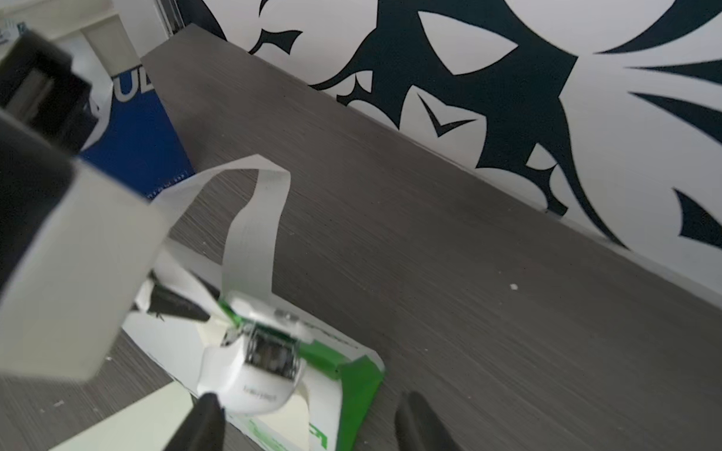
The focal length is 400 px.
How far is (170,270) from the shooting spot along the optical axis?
0.145 metres

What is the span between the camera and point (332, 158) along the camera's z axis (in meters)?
0.552

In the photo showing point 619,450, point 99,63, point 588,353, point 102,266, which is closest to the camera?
point 102,266

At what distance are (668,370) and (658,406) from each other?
37mm

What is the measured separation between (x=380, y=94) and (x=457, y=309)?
294mm

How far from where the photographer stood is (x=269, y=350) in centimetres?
12.8

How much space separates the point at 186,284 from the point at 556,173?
45.6 centimetres

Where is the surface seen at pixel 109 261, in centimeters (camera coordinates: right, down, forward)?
(-4.2, 0.6, 6.3)

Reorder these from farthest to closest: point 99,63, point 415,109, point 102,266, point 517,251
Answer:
point 415,109 → point 517,251 → point 99,63 → point 102,266

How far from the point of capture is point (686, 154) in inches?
15.64

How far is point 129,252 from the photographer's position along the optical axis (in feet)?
0.216

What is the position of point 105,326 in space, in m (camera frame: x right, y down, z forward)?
(-0.044, 0.016, 0.065)

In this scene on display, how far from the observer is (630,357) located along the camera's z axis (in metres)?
0.430

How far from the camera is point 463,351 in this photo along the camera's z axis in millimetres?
428

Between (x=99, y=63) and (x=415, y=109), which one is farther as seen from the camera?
(x=415, y=109)

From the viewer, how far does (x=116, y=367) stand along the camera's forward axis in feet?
1.358

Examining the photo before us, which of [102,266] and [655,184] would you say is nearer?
[102,266]

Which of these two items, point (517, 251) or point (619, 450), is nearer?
point (619, 450)

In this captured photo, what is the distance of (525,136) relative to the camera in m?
0.478

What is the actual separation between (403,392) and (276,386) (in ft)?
1.010

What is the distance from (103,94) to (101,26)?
6.4 centimetres

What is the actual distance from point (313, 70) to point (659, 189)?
0.462 metres

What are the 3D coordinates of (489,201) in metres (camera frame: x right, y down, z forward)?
(0.159, -0.030, 0.517)
